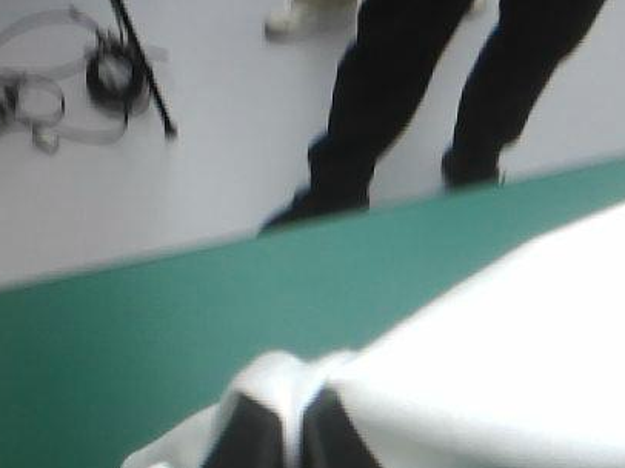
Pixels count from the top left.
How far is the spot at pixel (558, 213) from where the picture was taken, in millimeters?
About 554 millimeters from the camera.

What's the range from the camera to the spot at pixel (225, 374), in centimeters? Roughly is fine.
Approximately 47 centimeters.

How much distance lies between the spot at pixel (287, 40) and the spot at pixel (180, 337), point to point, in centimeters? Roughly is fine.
That's roughly 183 centimeters.

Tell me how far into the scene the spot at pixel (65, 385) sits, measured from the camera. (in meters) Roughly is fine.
0.46 meters.

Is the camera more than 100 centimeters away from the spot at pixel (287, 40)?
Yes.

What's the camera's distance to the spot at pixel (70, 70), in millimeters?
I'd say 2141 millimeters.

